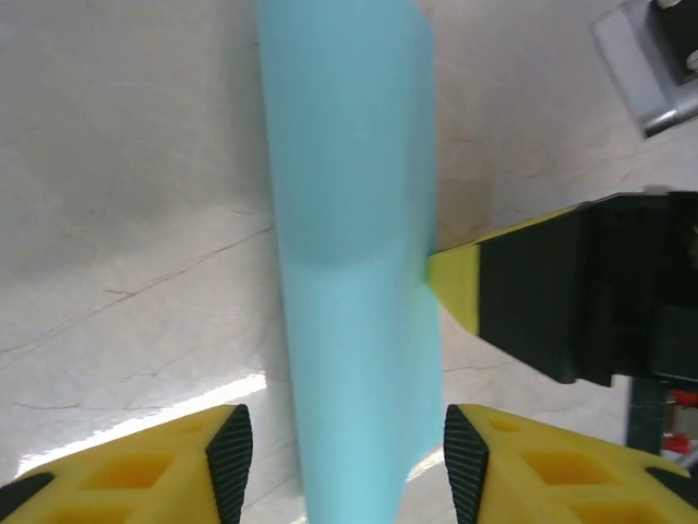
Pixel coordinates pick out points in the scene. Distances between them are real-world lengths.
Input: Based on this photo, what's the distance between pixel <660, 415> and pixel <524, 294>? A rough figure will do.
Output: 5 centimetres
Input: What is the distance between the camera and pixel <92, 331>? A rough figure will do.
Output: 13 centimetres
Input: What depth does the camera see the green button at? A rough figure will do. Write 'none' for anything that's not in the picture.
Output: none
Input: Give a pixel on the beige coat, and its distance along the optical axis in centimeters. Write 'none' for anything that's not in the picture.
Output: none
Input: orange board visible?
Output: No
